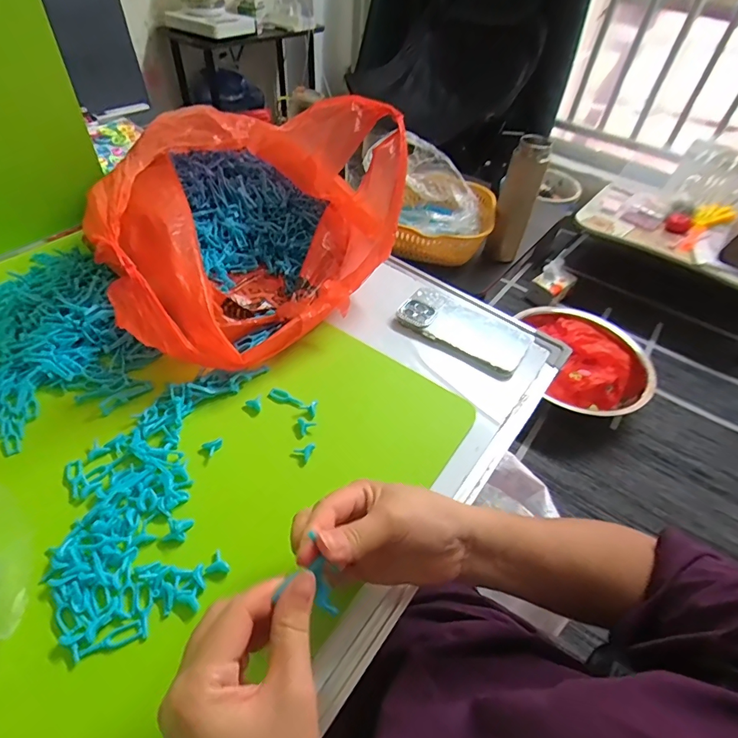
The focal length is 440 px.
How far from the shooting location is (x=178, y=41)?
1344mm

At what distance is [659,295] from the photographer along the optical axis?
148.2cm

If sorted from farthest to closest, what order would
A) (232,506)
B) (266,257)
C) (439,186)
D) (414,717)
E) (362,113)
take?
(439,186)
(266,257)
(362,113)
(232,506)
(414,717)

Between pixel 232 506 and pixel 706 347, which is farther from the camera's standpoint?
pixel 706 347

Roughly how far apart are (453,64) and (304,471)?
150.5 centimetres

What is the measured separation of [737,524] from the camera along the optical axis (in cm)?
88.4

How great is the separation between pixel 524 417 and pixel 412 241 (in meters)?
0.408

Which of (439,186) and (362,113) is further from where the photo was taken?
(439,186)

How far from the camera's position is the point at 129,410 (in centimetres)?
42.5

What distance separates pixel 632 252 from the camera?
1.285 m

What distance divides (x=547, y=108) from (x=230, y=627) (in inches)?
73.94

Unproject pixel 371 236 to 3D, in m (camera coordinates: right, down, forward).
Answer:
(0.003, -0.171, 0.565)

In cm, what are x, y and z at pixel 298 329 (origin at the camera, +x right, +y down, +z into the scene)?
(-7.6, -4.2, 47.2)

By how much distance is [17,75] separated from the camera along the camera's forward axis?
60.0 centimetres

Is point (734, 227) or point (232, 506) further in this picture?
point (734, 227)

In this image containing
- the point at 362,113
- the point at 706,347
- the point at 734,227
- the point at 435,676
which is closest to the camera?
the point at 435,676

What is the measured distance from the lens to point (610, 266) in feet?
4.788

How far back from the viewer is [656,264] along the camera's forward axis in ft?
4.186

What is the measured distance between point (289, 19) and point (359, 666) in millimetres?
1774

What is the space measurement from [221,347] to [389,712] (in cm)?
33.4

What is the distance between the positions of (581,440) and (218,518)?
89.5cm

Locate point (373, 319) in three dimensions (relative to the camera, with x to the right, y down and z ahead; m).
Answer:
(0.006, -0.064, 0.558)

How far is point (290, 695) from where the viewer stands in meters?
0.217
